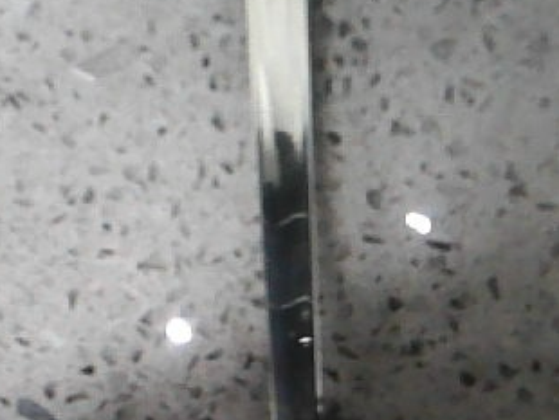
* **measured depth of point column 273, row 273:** 12.3 centimetres
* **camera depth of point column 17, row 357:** 12.6 centimetres
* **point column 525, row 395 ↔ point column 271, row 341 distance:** 3.6 centimetres
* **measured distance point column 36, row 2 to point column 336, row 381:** 6.7 centimetres
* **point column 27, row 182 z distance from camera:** 12.6 centimetres
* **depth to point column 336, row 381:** 12.4 centimetres
